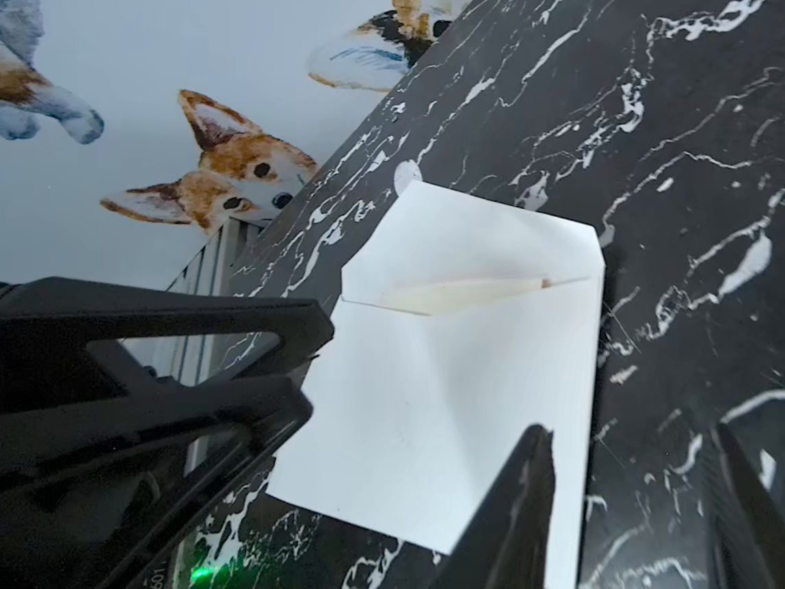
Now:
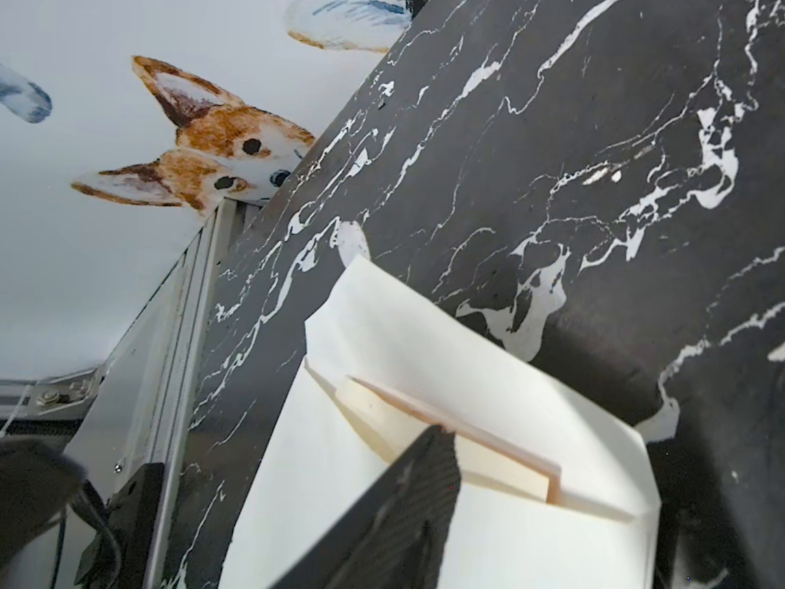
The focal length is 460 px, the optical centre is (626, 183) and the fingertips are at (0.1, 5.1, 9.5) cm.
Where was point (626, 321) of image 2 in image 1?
[584, 198]
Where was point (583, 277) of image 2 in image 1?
[557, 184]
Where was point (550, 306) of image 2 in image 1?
[537, 204]
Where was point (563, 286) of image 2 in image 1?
[545, 192]
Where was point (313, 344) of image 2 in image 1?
[348, 284]
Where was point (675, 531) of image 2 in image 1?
[614, 281]
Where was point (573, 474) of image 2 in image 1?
[556, 272]
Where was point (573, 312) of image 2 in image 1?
[552, 203]
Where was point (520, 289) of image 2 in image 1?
[517, 201]
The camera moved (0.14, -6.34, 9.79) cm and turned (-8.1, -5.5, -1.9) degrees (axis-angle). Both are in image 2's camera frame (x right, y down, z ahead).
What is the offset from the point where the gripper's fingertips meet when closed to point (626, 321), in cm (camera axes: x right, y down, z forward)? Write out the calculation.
In image 1: (584, 198)
Lens distortion: small
With the camera's turn undone = (584, 198) rotated by (8.1, 5.5, 1.9) degrees = (629, 132)
Disparity in y = 132 - 321 = -189 px
Pixels from centre = 132 - 183 = -51 px
Depth = (focal length * move down - pixels from centre * move ahead) / disparity = (460 * (-6.34) - (-51) * 9.79) / (-189) = (-2916.4 - (-499.29)) / (-189) = -2417.11 / (-189) = 12.8 cm
Right of the camera ~ 0.0 cm
Down from the camera ~ 3.6 cm
Offset = (right, down, depth) - fingertips = (0.0, 3.6, 12.8) - (0.1, 5.1, 9.5) = (-0.1, -1.5, 3.3) cm
If I closed now, would that point be between the fingertips? no
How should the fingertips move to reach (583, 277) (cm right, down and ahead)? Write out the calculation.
In image 1: (557, 184)
Lens distortion: small
With the camera's turn undone = (557, 184) rotated by (8.1, 5.5, 1.9) degrees = (602, 117)
Disparity in y = 117 - 277 = -160 px
Pixels from centre = 117 - 183 = -66 px
Depth = (focal length * move down - pixels from centre * move ahead) / disparity = (460 * (-6.34) - (-66) * 9.79) / (-160) = (-2916.4 - (-646.14)) / (-160) = -2270.26 / (-160) = 14.2 cm
Right of the camera ~ -1.3 cm
Down from the camera ~ 2.7 cm
Offset = (right, down, depth) - fingertips = (-1.3, 2.7, 14.2) - (0.1, 5.1, 9.5) = (-1.4, -2.4, 4.7) cm
If I closed now, would that point be between the fingertips? no
